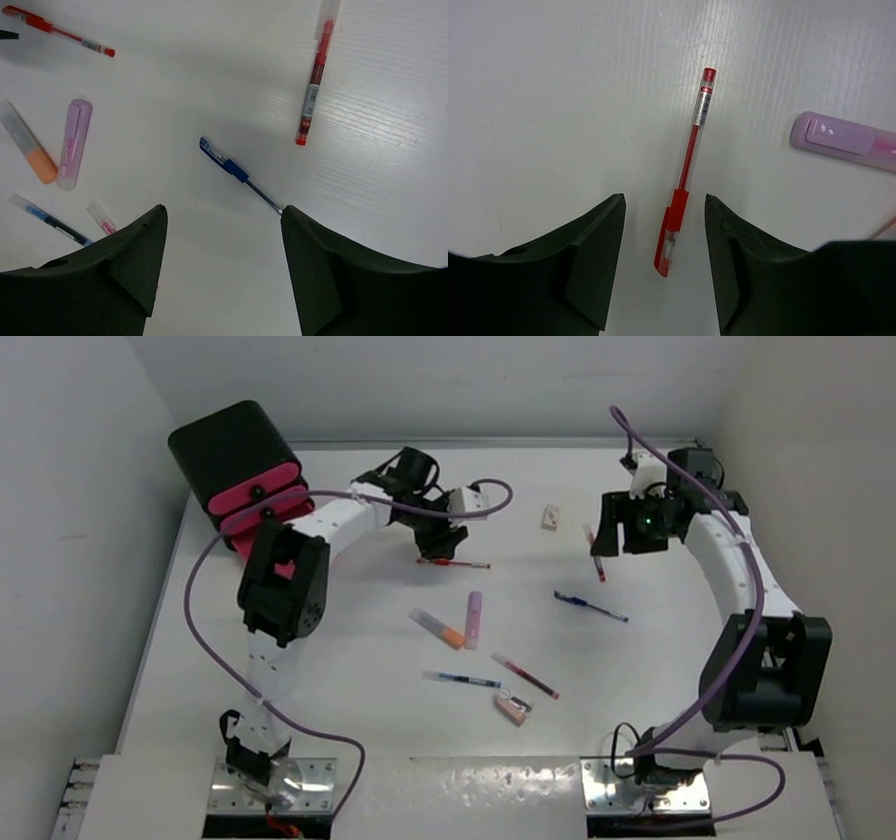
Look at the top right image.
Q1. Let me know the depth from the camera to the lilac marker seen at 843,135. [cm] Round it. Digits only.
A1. 17

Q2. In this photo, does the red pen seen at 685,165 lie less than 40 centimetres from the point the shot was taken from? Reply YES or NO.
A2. YES

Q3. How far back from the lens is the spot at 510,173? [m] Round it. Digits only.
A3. 0.20

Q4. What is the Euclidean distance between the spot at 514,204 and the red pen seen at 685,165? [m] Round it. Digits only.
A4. 0.13

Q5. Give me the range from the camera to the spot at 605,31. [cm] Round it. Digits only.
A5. 18

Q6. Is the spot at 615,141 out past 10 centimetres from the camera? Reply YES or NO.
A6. YES

